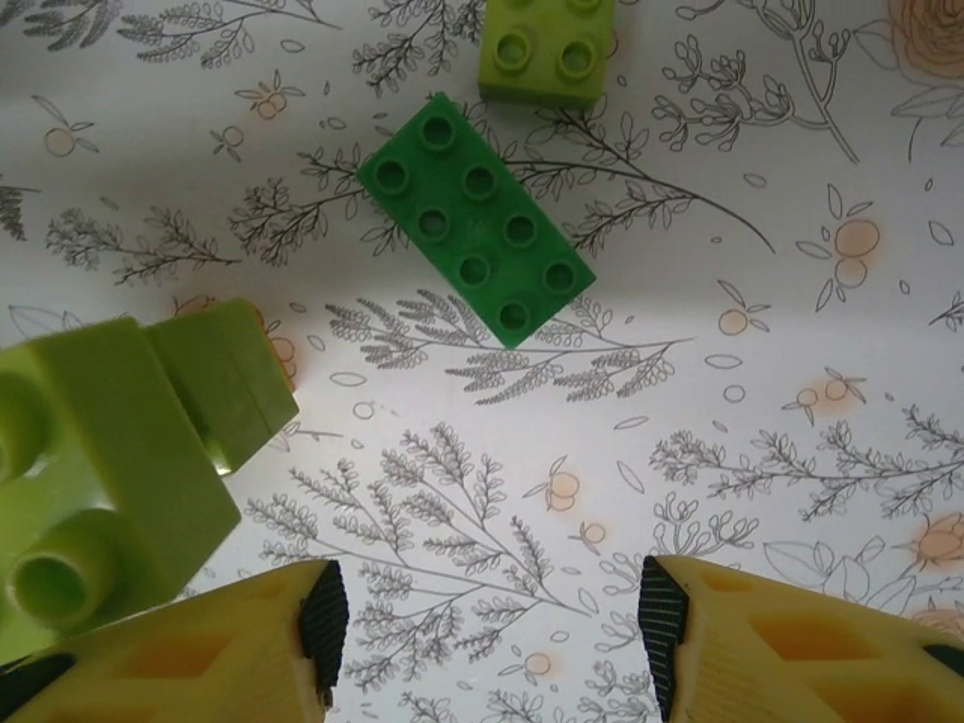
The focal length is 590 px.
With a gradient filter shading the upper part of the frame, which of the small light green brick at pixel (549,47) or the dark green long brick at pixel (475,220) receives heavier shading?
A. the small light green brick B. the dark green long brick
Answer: A
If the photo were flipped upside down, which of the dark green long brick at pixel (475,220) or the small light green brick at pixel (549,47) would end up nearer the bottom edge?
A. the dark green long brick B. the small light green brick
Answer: B
